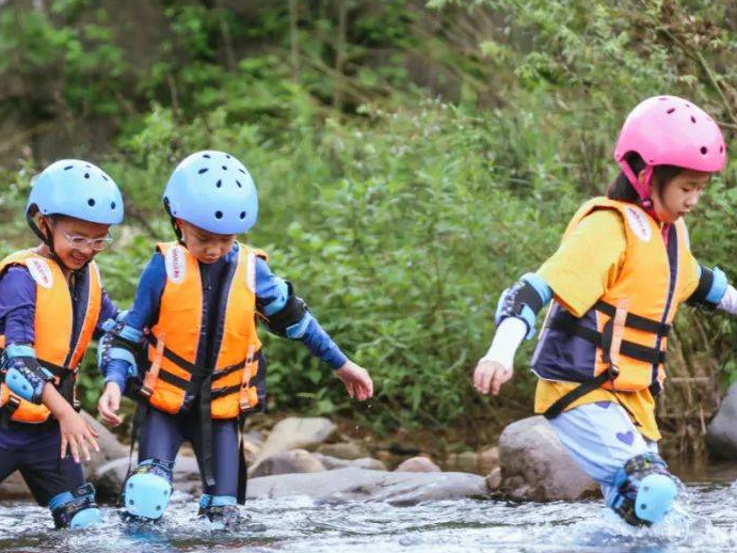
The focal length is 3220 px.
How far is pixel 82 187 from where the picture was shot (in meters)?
12.4

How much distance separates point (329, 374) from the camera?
20357 millimetres

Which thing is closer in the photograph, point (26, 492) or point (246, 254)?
point (246, 254)

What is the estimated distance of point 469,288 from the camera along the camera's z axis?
19.1 meters

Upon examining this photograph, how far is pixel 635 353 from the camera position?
11290 mm

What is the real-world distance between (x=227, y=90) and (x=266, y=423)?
13.4 meters

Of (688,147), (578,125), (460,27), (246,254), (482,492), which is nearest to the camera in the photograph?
(688,147)

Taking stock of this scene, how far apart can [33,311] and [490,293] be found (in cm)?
688

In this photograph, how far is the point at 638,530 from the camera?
463 inches

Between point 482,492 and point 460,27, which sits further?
point 460,27

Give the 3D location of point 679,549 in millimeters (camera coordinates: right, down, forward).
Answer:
(1075, 941, 11143)

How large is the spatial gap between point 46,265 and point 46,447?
2.36 ft

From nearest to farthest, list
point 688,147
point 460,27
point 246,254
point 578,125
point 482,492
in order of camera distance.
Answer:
point 688,147 < point 246,254 < point 482,492 < point 578,125 < point 460,27

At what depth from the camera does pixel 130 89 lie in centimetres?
3446

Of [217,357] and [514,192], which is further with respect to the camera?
[514,192]

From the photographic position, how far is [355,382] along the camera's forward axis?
1333 cm

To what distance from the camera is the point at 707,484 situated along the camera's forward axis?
15.7 metres

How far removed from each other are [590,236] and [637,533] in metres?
1.24

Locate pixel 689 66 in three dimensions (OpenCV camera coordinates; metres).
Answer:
(1.82, -1.19, 18.37)

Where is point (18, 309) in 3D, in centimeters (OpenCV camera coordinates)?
(-135, 13, 1240)

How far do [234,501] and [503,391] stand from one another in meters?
6.31

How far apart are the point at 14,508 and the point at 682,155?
6.47m

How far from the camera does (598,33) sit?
18198mm
